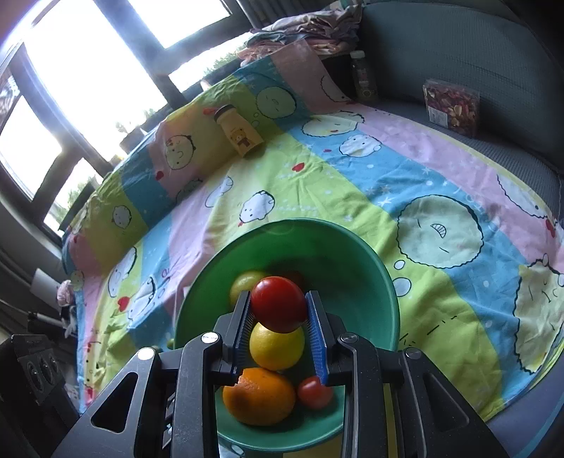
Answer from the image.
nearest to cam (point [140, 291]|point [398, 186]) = point [398, 186]
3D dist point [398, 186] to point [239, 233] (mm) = 254
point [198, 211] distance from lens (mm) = 449
